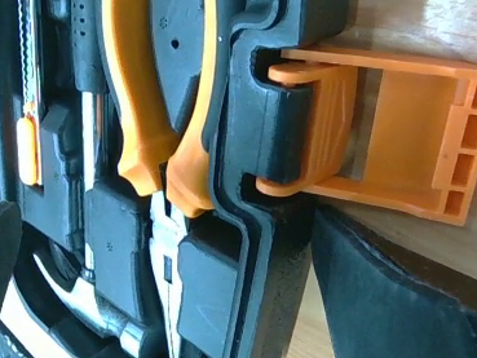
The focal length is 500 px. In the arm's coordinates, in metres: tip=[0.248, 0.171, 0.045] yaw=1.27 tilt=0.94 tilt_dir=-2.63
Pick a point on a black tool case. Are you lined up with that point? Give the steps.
Black tool case: at (244, 263)
Going straight down, the gripper lands at: (168, 213)
Gap right in the picture ≈ 0.032 m
Gap up in the picture ≈ -0.003 m
Picture right, in the arm's axes = (cos(yaw), sin(yaw)) = (cos(1.27), sin(1.27)) = (0.296, 0.955)
Picture up, in the arm's axes = (-sin(yaw), cos(yaw)) = (-0.955, 0.296)
Move = gap right × picture right + gap up × picture up = 0.032 × (0.296, 0.955) + (-0.003) × (-0.955, 0.296) = (0.012, 0.030) m
Goal = tip + move = (0.248, 0.171) + (0.012, 0.030) = (0.260, 0.201) m
Length of the move = √(0.012² + 0.030²) = 0.032 m
Lined up (within 0.02 m)? 0.032 ≥ 0.02, so no
